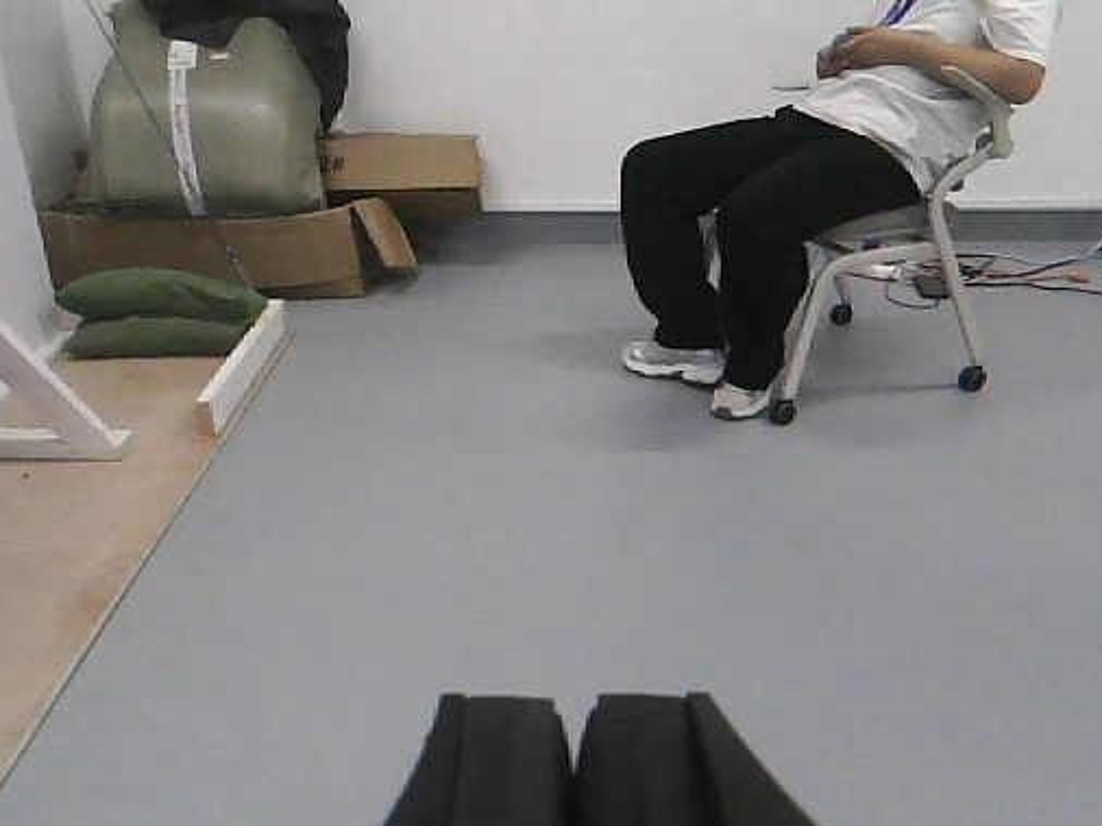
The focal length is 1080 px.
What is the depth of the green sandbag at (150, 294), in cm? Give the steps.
Real size ~ 47.4 cm
Edge pixels: (55, 293), (260, 296)
Size in the image = sqrt((260 - 55)**2 + (296 - 293)**2) = 205 px
Distance = focal length * real size / size in the image = 1080 * 47.4 / 205 = 249.7 cm
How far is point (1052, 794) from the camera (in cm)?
135.9
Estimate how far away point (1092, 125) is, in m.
3.385
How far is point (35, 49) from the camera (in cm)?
309.8
